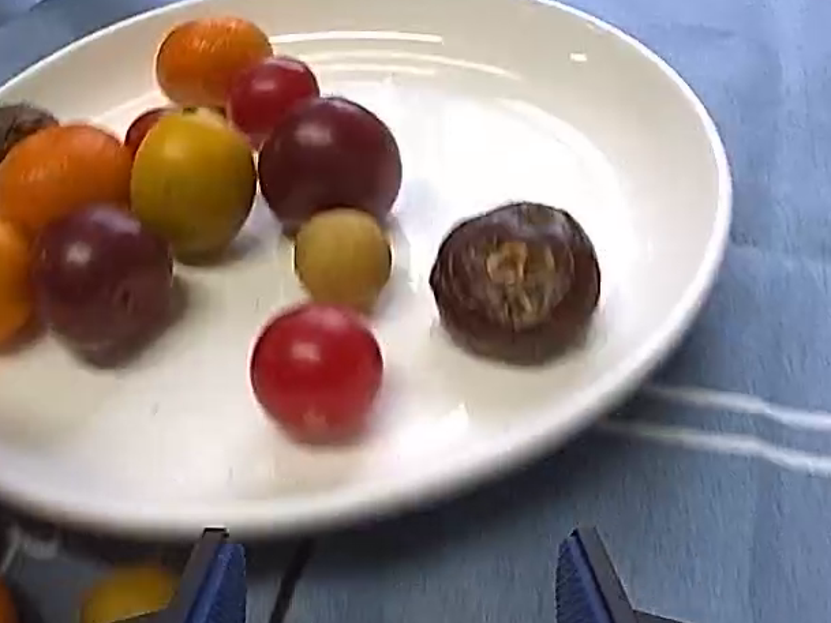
Operator: From the camera's view, which side of the brown wrinkled fruit at (516,282) faces away from the small red tomato at (317,371), right or left, so a sideways reach there won't hit the small red tomato at (317,371)?
Robot: right
Operator: In this photo, which way should my eyes move to go from the brown wrinkled fruit at (516,282) to the small red tomato at (317,371), left or right?
Robot: left
